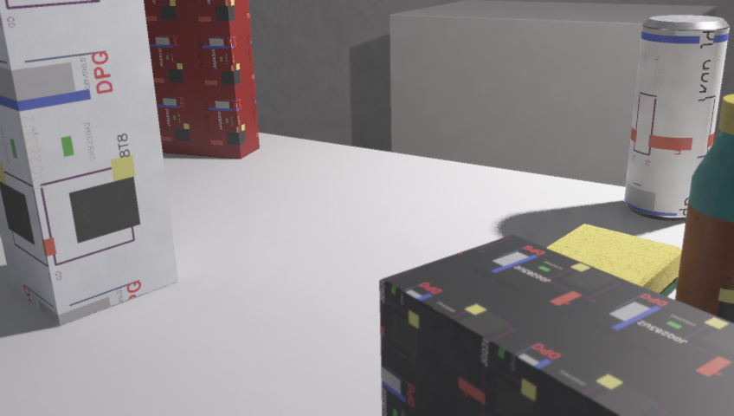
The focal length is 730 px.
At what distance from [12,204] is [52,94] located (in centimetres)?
7.2

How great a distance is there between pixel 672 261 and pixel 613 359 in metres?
0.198

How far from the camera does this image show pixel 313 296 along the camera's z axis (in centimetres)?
41.1

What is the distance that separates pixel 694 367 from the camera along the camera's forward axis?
21.4 cm

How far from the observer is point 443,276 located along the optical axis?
275 mm

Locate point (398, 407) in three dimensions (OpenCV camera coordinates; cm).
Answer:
(1.2, 7.8, 28.4)

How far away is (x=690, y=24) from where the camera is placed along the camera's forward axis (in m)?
0.460

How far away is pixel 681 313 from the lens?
0.245 meters

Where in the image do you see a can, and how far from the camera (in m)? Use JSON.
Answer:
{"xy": [673, 111], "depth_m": 0.477}

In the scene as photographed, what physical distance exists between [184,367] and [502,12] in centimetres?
218.8

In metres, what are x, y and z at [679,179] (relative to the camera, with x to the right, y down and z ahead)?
(0.211, -0.019, 0.491)

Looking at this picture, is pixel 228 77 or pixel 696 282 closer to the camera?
pixel 696 282

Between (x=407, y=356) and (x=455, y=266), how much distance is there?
0.131 feet

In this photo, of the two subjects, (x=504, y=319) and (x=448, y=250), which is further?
(x=448, y=250)

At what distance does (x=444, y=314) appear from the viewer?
248 millimetres

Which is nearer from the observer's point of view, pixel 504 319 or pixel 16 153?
pixel 504 319

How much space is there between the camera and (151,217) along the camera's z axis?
410mm

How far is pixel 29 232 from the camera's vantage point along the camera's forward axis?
1.251ft
